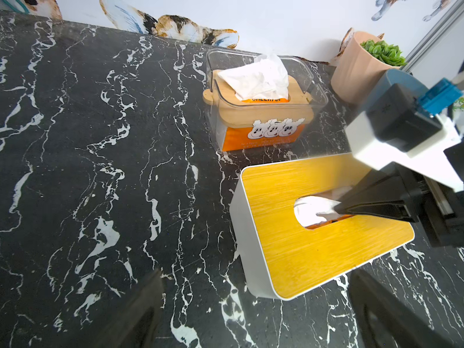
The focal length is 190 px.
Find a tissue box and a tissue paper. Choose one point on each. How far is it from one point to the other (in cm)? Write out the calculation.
Tissue box: pixel (246, 123), depth ≈ 28.0 cm
Tissue paper: pixel (258, 80), depth ≈ 27.8 cm
Offset across the image ≈ 6.0 cm
Depth offset = 28.0 − 27.8 = 0.2 cm
Total distance = √(offset across the image² + depth offset²) = √(6.0² + 0.2²) = 6.0 cm
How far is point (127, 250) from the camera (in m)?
0.225
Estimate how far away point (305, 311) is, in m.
0.250
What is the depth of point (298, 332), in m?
0.236
